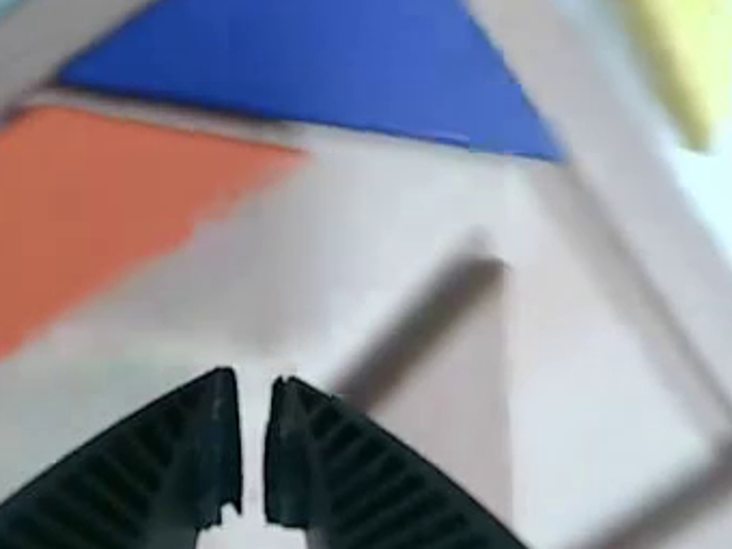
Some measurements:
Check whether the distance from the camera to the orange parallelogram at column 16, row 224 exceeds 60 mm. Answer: Yes.
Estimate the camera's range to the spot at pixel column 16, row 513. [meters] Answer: 0.095 m.
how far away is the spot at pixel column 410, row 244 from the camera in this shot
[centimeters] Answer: 13.9 cm.
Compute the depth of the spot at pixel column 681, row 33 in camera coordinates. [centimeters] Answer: 13.2 cm.
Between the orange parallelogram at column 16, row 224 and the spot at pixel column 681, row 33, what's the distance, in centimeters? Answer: 9.0 cm.
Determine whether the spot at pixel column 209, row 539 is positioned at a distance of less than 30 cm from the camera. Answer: Yes.
